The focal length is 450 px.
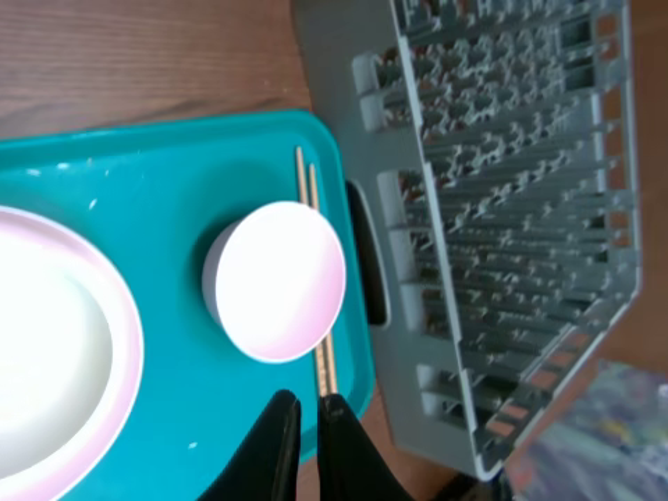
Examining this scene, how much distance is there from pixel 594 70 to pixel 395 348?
1.756 ft

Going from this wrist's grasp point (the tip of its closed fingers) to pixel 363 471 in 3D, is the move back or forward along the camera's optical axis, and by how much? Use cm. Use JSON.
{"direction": "back", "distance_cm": 3.3}

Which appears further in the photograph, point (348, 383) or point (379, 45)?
point (348, 383)

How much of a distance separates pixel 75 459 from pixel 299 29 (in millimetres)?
370

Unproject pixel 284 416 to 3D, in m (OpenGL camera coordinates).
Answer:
(-0.009, -0.029, -0.079)

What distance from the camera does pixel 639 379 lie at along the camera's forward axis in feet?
2.924

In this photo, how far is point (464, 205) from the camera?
53.4cm

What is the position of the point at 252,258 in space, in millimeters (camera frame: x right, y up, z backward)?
(-65, -6, -359)

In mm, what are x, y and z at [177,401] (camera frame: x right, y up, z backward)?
(-118, -114, -334)

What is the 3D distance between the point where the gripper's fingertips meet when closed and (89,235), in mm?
250

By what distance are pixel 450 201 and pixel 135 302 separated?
358 mm

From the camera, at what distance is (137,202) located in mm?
307

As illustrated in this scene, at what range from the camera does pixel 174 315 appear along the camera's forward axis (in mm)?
329

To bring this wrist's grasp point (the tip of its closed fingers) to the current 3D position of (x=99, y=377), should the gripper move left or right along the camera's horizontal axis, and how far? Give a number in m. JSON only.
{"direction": "left", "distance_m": 0.135}

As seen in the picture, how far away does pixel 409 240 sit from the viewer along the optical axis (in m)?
0.413

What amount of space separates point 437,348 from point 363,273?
0.098m

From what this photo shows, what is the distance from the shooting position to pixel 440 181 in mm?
523

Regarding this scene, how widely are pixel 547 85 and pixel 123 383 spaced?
65.3cm

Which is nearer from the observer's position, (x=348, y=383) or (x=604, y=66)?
(x=348, y=383)

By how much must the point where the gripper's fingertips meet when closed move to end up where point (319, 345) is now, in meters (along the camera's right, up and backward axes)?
(-0.008, -0.054, -0.324)

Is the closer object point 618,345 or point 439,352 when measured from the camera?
point 439,352

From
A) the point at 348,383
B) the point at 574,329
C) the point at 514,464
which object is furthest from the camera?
the point at 514,464

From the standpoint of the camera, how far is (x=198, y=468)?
1.144 feet

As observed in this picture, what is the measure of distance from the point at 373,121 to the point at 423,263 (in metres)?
0.131

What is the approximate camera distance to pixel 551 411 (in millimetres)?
791

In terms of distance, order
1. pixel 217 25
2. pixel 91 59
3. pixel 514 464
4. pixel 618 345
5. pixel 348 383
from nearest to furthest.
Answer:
pixel 91 59
pixel 217 25
pixel 348 383
pixel 618 345
pixel 514 464

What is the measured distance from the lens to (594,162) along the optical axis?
711mm
